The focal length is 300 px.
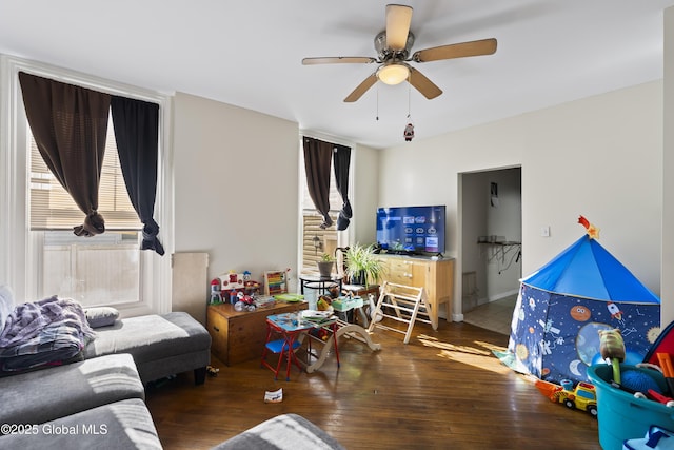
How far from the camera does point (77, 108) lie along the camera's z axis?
99.6 inches

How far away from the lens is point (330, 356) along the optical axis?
295cm

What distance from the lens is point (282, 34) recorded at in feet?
6.68

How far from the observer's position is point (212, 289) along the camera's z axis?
3121mm

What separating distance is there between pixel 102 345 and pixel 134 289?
96 centimetres

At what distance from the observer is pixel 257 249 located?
11.6ft

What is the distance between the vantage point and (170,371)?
221 centimetres

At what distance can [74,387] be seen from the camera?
1549 millimetres

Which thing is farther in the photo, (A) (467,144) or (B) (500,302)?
(B) (500,302)

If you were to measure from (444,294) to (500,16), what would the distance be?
10.1 ft

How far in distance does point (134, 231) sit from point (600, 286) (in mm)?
3978

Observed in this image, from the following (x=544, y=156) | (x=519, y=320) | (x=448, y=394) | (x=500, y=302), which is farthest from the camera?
(x=500, y=302)

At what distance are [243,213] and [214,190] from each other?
15.9 inches

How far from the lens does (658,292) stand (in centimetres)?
268

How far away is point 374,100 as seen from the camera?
3086mm

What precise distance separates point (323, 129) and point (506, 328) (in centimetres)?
348

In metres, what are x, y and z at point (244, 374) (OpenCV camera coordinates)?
(-0.78, 1.27, 2.57)

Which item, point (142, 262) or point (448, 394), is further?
point (142, 262)

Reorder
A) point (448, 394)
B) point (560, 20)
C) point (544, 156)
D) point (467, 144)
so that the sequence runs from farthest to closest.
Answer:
point (467, 144)
point (544, 156)
point (448, 394)
point (560, 20)

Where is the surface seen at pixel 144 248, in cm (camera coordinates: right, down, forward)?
(-180, 22, 283)

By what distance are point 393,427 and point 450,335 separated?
192 cm

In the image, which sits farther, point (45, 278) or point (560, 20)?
point (45, 278)

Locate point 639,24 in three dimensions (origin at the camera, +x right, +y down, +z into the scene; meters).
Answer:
(1.91, -1.26, 1.90)
